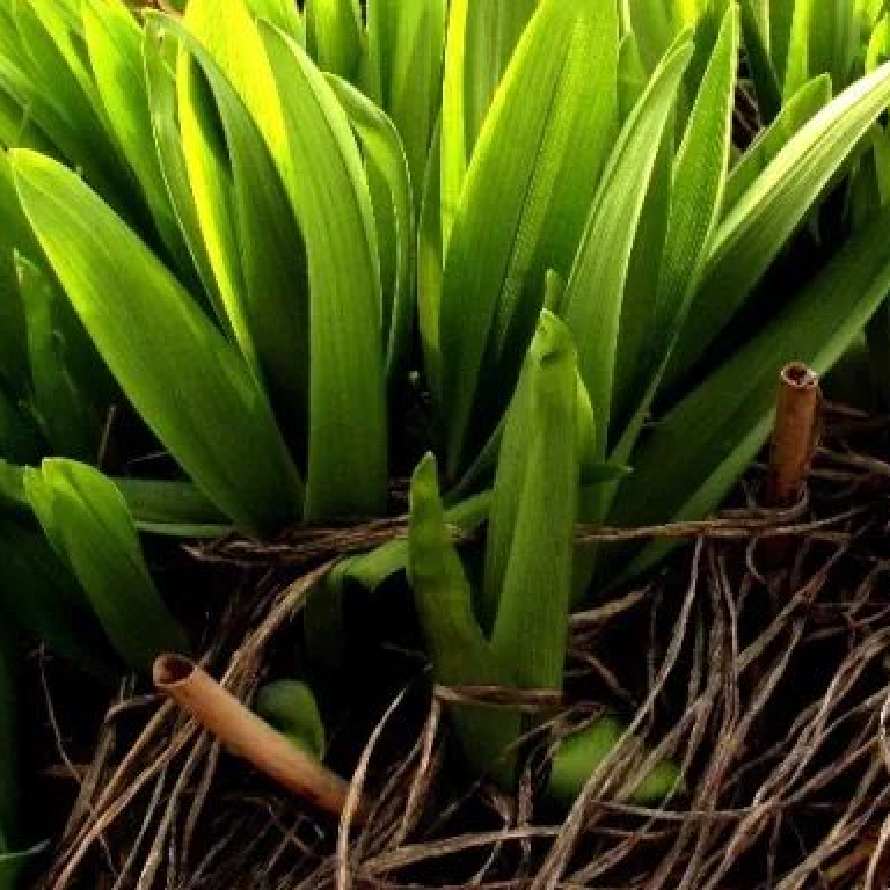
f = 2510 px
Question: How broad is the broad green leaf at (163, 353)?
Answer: Approximately 2.8 cm

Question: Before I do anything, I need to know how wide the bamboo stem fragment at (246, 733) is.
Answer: Approximately 1.2 cm

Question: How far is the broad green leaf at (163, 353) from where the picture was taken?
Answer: Approximately 65.0 cm

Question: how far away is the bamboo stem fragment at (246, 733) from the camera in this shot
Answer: Approximately 62.6 cm

